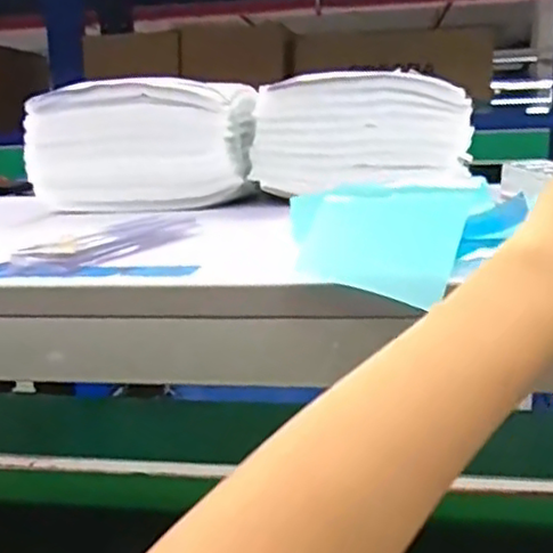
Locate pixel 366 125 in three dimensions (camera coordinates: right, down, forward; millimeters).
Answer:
(95, -159, 776)

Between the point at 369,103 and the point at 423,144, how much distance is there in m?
0.072

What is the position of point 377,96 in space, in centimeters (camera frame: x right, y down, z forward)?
(10.6, -19.0, 77.4)

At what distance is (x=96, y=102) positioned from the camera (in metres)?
0.801

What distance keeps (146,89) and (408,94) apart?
28.0cm

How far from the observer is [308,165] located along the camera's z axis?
79.5 centimetres

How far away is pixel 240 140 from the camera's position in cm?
80.3

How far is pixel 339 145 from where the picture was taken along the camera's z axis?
30.91 inches

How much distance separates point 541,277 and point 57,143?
2.137ft

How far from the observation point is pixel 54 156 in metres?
0.814

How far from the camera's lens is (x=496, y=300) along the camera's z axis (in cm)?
26.6

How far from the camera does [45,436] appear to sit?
144.8 cm

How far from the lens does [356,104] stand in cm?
77.3

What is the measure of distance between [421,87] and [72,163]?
39.5cm

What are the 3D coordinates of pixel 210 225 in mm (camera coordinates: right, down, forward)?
(-55, -43, 604)

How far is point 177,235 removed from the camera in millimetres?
557
